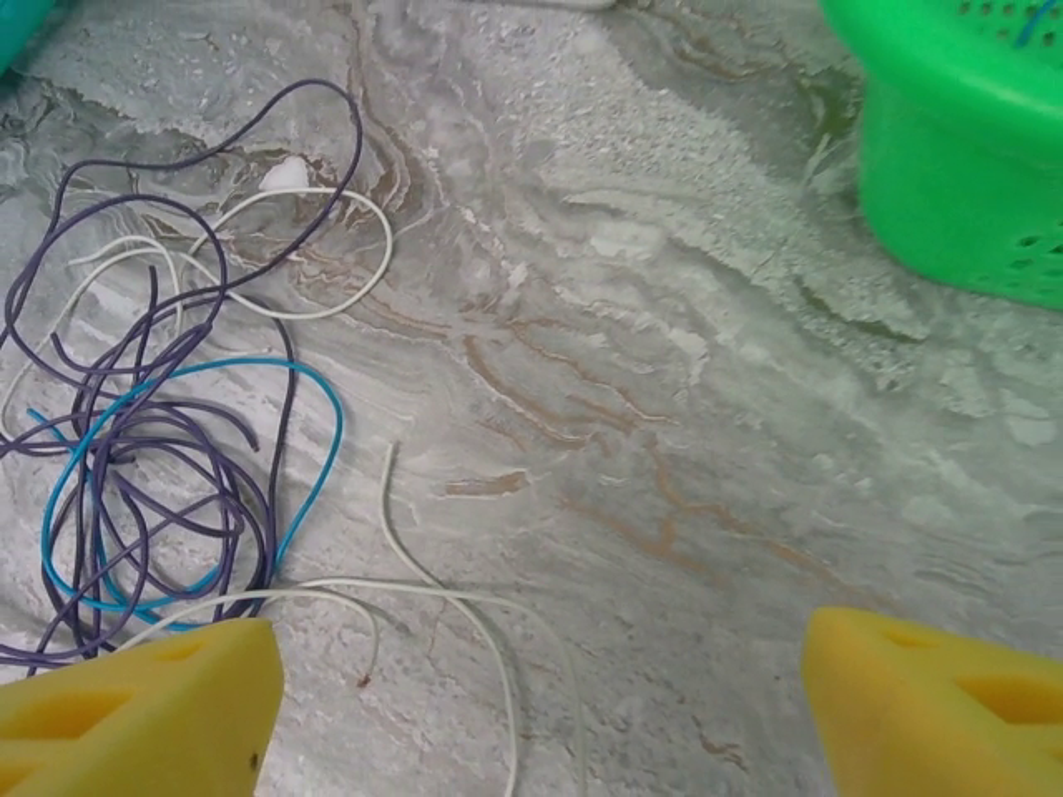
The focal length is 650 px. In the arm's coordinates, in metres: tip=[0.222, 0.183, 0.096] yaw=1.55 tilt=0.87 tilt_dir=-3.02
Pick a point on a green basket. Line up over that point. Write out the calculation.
Green basket: pixel (932, 178)
Spot straight below the gripper: (596, 662)
Offset right in the picture ~ 0.087 m
Offset up in the picture ~ 0.097 m
Picture right, in the arm's axes = (cos(yaw), sin(yaw)) = (cos(1.55), sin(1.55)) = (0.021, 1.000)
Picture up, in the arm's axes = (-sin(yaw), cos(yaw)) = (-1.000, 0.021)
Move = offset right * picture right + offset up * picture up = 0.087 * (0.021, 1.000) + 0.097 * (-1.000, 0.021) = (-0.095, 0.089) m
Goal = tip + move = (0.222, 0.183) + (-0.095, 0.089) = (0.127, 0.272) m
Length of the move = sqrt((-0.095)**2 + 0.089**2) = 0.130 m
Already lined up (within 0.02 m)? 0.130 >= 0.02, so no
